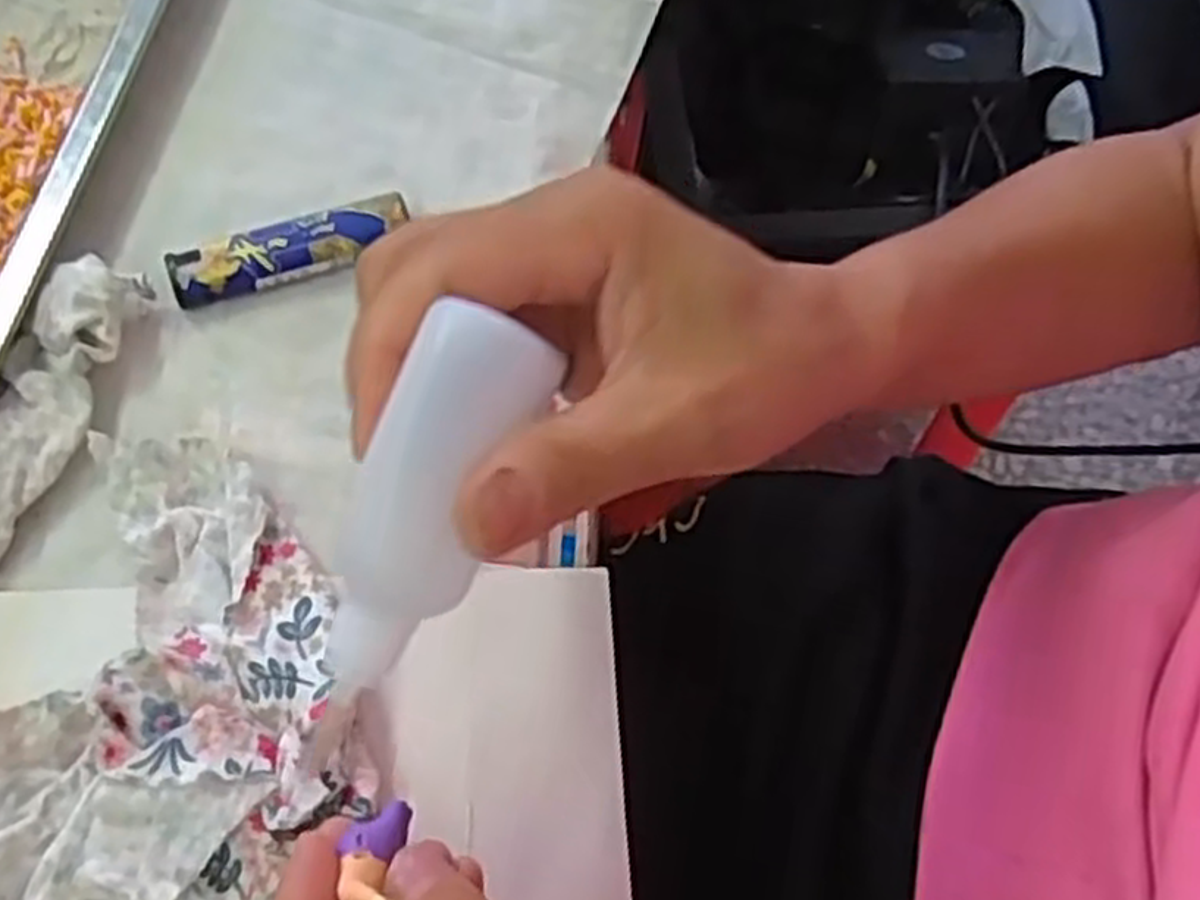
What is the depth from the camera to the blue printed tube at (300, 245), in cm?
37.2
